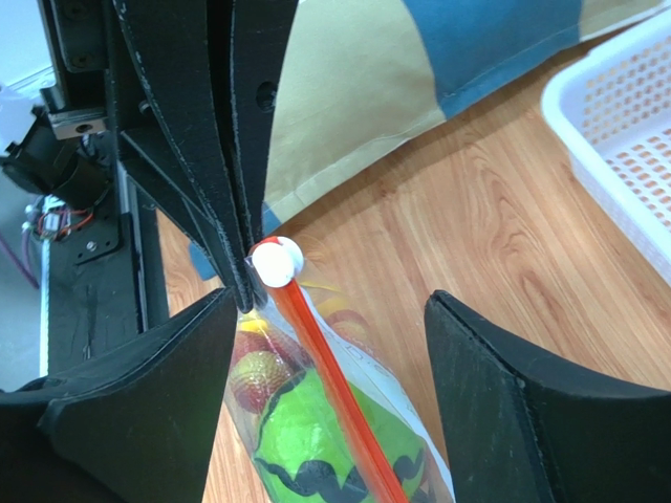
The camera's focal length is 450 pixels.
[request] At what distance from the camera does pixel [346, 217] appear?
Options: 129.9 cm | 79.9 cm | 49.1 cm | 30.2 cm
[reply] 49.1 cm
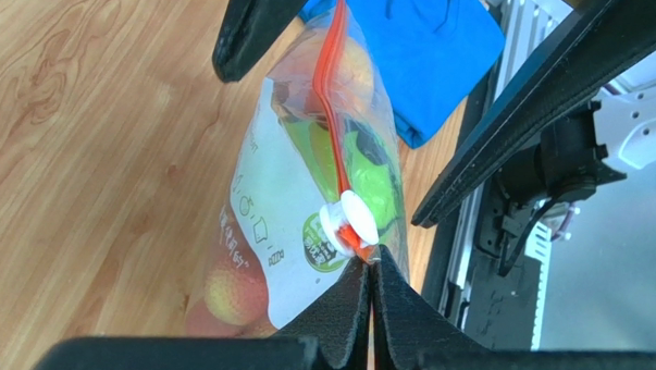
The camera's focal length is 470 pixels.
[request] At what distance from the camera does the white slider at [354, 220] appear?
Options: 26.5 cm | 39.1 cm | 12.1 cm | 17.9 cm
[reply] 12.1 cm
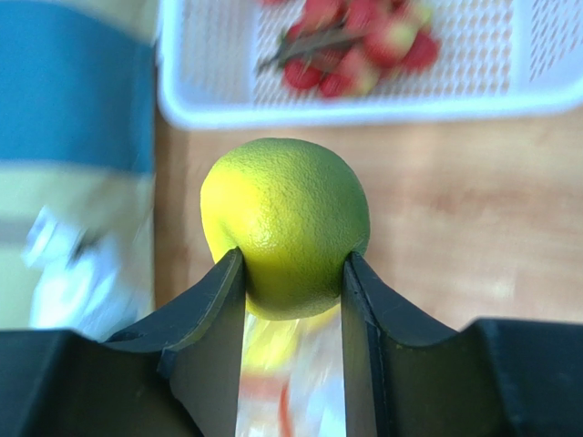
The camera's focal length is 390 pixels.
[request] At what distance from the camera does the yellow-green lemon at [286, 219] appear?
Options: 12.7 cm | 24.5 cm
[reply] 12.7 cm
